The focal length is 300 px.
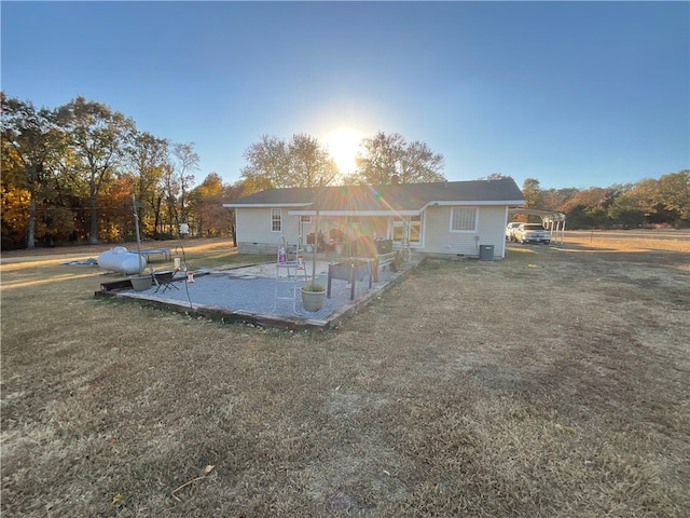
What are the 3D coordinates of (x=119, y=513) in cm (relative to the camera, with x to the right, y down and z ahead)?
(-127, 142, 166)

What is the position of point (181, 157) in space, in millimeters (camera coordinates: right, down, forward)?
(-17709, -11046, 32031)

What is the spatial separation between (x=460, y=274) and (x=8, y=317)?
10593 mm

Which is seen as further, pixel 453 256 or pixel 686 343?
pixel 453 256

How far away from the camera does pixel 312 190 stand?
61.2 feet

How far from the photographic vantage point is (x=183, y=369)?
3.29 metres

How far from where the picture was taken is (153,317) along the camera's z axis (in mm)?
5074

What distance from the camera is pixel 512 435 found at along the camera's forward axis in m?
2.26

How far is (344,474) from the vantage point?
191cm

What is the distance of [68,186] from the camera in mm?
26188

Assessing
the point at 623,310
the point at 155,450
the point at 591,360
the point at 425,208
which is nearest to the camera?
the point at 155,450

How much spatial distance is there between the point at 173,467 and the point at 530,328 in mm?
4896

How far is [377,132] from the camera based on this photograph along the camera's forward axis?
32594 mm

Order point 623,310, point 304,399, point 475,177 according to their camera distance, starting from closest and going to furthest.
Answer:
point 304,399, point 623,310, point 475,177

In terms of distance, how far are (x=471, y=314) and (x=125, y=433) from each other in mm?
5064

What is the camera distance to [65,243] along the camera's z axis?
25.7 meters

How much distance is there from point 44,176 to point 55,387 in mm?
32162

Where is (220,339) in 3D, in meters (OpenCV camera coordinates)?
(-1.74, 1.12, 4.14)

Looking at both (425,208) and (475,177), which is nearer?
(425,208)

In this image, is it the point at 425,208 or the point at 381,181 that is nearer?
the point at 425,208

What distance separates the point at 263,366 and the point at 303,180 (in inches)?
1162

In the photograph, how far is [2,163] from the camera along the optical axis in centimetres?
2125

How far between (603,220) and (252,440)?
55027 mm
